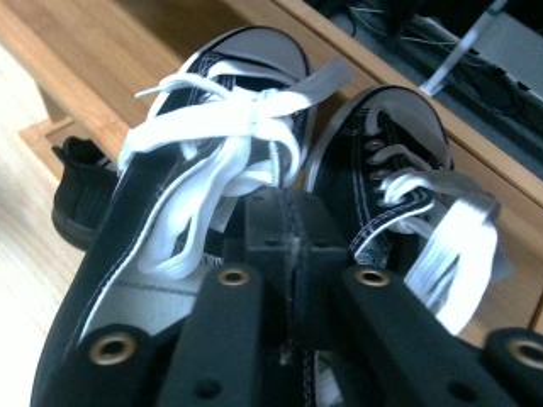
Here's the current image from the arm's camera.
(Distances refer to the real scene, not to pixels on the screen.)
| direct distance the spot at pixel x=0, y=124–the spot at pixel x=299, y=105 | 0.412 m |
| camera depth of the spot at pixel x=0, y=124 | 0.401 m |
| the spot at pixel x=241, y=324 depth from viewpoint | 0.060 m |
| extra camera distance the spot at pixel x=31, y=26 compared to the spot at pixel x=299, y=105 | 0.091 m |
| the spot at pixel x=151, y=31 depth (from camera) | 0.273 m |
